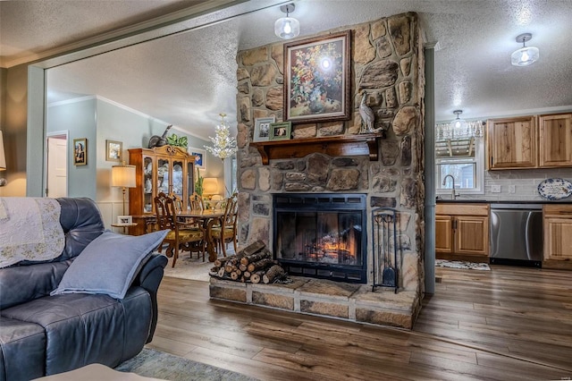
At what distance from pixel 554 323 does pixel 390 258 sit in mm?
1287

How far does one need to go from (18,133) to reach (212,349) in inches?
142

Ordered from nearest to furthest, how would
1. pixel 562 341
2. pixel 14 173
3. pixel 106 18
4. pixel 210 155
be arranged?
pixel 562 341
pixel 106 18
pixel 14 173
pixel 210 155

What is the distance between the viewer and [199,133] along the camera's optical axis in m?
7.86

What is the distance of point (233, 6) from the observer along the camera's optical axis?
2537 mm

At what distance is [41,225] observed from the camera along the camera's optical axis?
2.03m

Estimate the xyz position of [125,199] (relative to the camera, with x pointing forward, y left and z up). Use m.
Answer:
(5.93, 2.85, -0.17)

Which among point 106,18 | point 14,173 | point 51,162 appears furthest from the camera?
point 51,162

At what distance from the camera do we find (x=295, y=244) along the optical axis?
3326 mm

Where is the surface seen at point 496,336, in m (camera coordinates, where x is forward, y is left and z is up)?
(2.31, -1.46, -1.01)

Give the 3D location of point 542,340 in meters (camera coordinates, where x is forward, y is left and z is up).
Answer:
(2.26, -1.74, -1.01)

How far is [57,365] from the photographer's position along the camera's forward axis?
4.90 ft

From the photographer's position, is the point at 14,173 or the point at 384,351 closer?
the point at 384,351

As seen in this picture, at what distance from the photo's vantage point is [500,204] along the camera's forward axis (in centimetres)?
478

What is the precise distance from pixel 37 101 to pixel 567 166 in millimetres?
7102

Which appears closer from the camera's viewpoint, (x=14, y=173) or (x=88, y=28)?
(x=88, y=28)

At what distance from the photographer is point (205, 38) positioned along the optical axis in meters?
3.36

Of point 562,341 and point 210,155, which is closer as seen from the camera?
point 562,341

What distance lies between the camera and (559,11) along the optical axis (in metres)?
2.68

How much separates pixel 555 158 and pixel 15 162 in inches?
281

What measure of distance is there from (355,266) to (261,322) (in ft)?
3.24

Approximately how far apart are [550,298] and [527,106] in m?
3.07

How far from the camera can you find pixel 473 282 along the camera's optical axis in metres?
3.80
